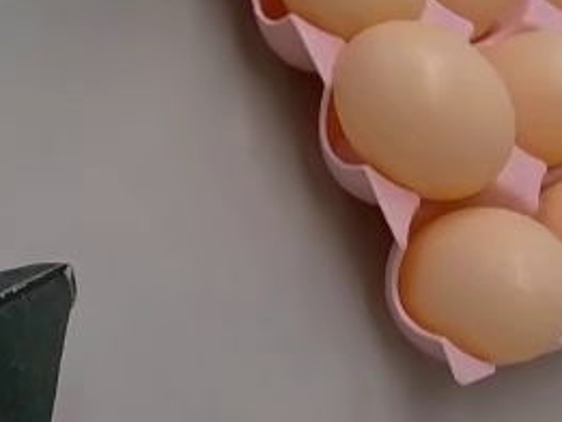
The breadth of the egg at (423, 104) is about 4.8cm.
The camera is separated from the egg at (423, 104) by 19.6cm.
